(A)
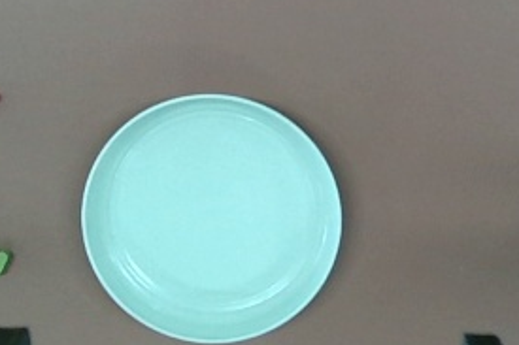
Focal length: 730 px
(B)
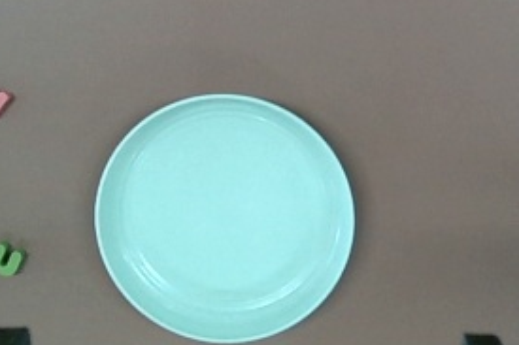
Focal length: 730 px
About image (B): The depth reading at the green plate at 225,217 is 57.9 centimeters.
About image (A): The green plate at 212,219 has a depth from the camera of 57.8 centimeters.
